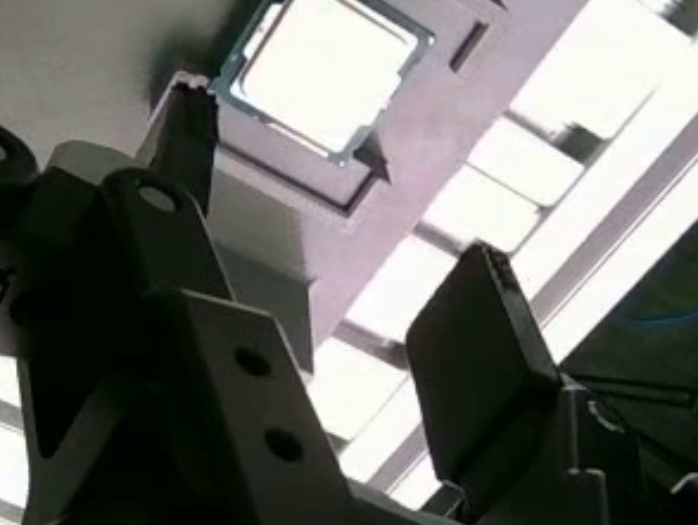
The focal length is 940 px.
please estimate depth for the spot at 376,298
26.9 centimetres

the spot at 378,188 vs the spot at 411,483, which is further away
the spot at 411,483

What is the depth value of the spot at 661,172?
25.6 centimetres

distance from camera to the cpu at 324,67?
20.9 centimetres

How do the spot at 504,291 and the spot at 490,67 compare, which is closer to the camera?
the spot at 504,291

Please tell me the depth of the spot at 326,165 as seen from the camera.
22.7 centimetres

What's the straight distance from the spot at 490,67 over to the cpu at 324,67?
4.3 centimetres

Report the point-to-point distance between the spot at 326,165 and the spot at 411,483.
12.8 centimetres

